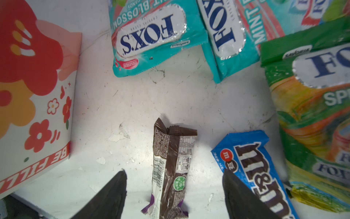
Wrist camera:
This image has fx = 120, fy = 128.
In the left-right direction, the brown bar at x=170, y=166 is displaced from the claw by 1 mm left.
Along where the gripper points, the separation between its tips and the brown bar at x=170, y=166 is 34 mm.
